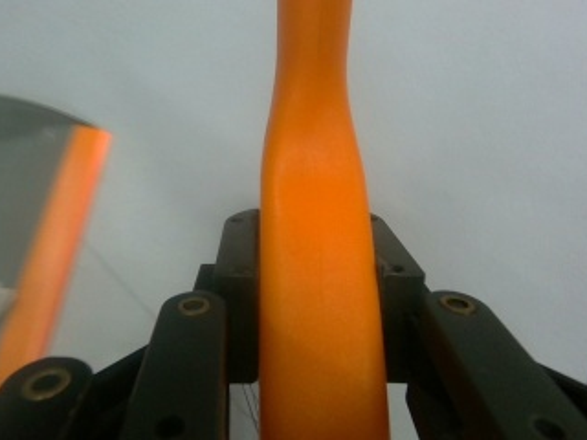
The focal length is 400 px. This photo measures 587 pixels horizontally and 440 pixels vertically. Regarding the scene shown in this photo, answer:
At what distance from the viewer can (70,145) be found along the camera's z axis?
0.633 feet

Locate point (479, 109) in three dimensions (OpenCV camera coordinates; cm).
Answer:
(8.9, -5.3, 19.7)

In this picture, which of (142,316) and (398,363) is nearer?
(398,363)

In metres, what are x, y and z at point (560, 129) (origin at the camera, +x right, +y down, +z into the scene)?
(0.122, -0.042, 0.191)

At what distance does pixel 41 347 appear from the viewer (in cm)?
15.5

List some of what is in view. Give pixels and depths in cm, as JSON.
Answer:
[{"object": "handle", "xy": [318, 228], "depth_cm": 8.2}]

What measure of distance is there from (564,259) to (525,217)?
2.1 centimetres

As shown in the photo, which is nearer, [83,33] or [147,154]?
[147,154]

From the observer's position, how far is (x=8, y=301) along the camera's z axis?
16.3 cm

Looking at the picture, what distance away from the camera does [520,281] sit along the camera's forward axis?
0.536 feet

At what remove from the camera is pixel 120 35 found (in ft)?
0.732

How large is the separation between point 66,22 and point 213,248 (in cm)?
17.6

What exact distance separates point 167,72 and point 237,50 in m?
0.040

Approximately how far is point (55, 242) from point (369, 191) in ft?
0.470

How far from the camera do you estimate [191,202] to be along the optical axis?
0.180 metres

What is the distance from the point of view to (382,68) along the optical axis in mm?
208

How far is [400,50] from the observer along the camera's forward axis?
212 mm

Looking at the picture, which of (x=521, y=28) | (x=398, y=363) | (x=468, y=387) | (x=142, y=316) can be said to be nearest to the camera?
(x=468, y=387)
